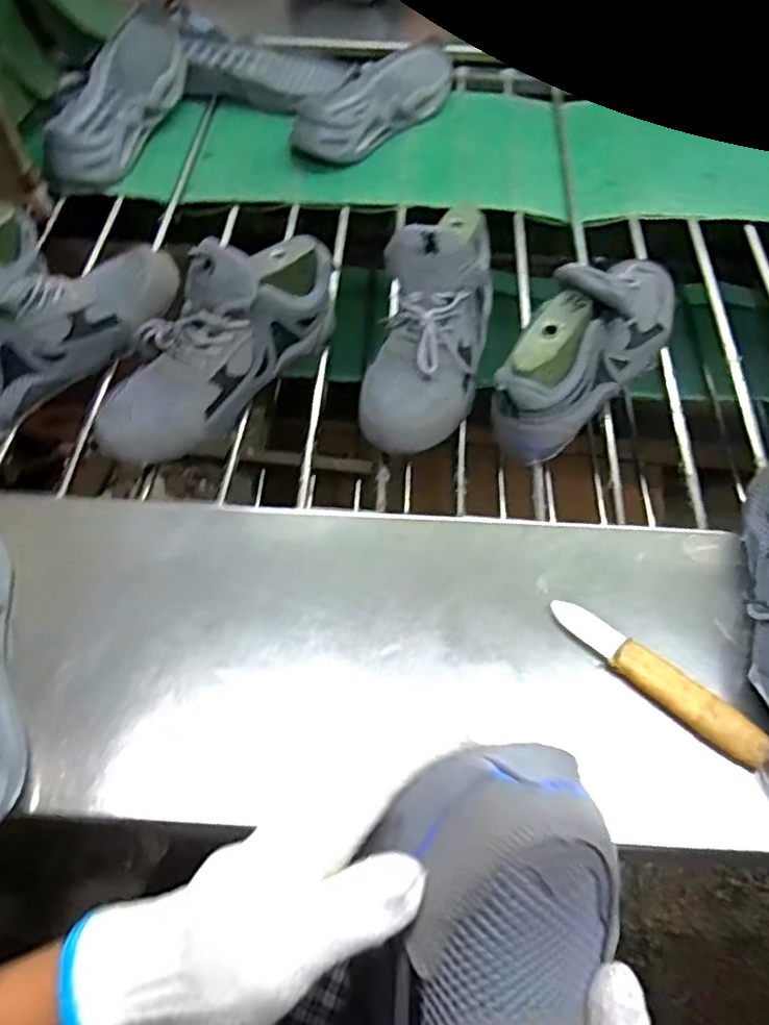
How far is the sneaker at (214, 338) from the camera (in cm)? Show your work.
Opposite edges: (298, 235), (150, 466)
True size parallel to the image plane ≈ 24.4 cm
Apparent size = √((298 - 150)² + (466 - 235)²) = 274 px
Focal length ≈ 670 px
Distance = focal length · true size / apparent size = 670 · 24.4 / 274 = 59.7 cm
